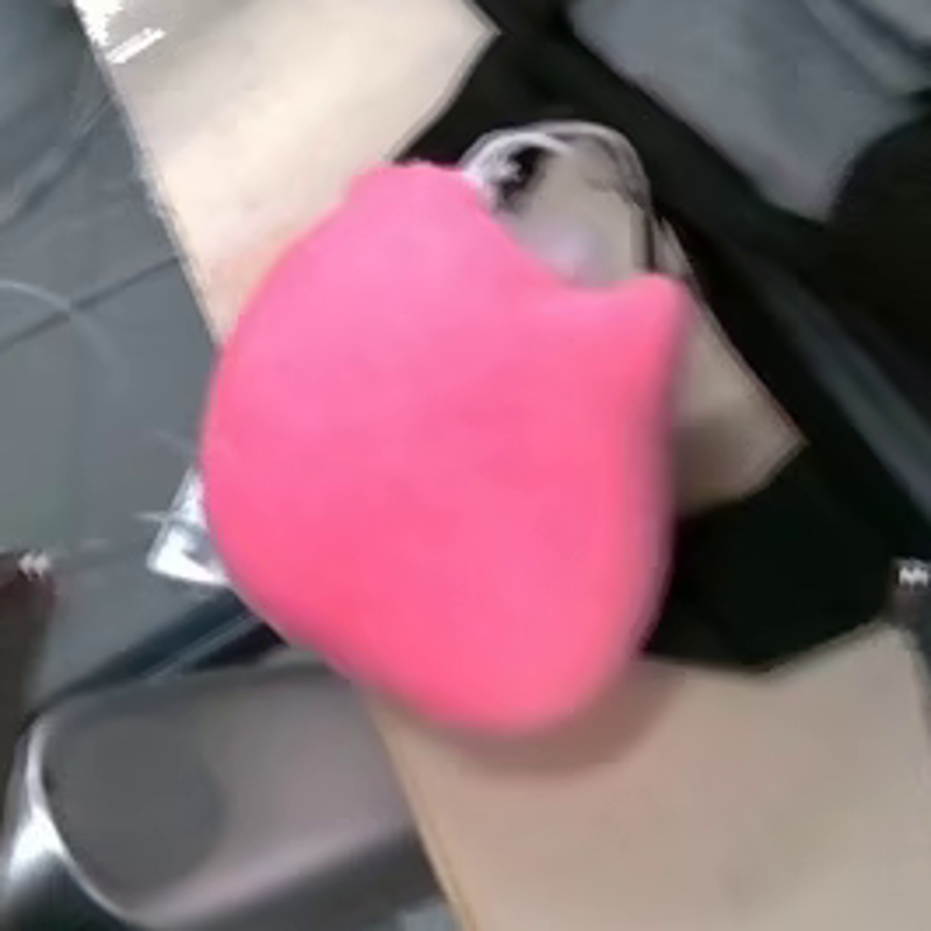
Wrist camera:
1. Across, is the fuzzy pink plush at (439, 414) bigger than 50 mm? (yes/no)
yes
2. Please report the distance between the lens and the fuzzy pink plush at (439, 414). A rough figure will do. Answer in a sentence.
Along the camera's viewing axis, the fuzzy pink plush at (439, 414) is 22 cm out.
